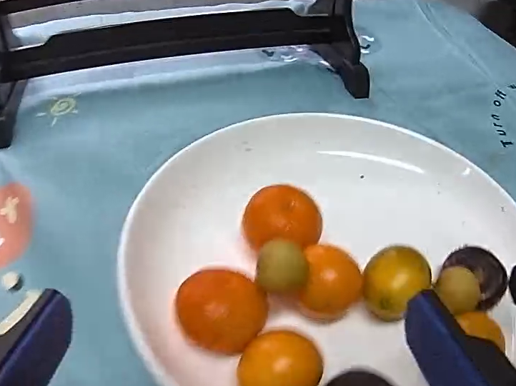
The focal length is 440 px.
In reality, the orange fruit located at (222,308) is 1.7 inches wide.
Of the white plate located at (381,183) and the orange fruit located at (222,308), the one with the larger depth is the white plate.
